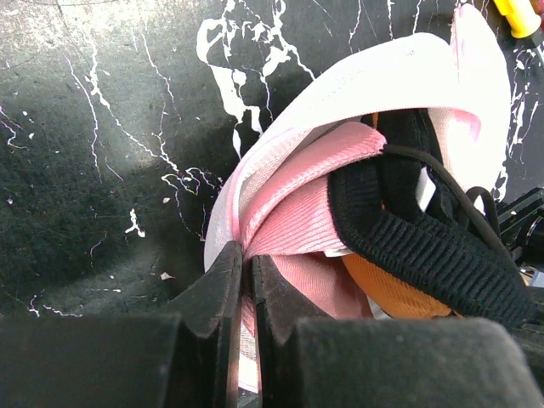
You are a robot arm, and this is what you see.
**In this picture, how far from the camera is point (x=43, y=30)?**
Roughly 14.0 centimetres

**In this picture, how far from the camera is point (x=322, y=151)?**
Roughly 13.0 centimetres

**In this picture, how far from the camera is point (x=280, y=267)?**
Roughly 13.6 centimetres

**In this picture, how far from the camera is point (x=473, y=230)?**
Roughly 13.3 centimetres

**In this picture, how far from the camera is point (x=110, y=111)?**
Roughly 16.1 centimetres

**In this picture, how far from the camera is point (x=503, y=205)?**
Roughly 37.8 centimetres

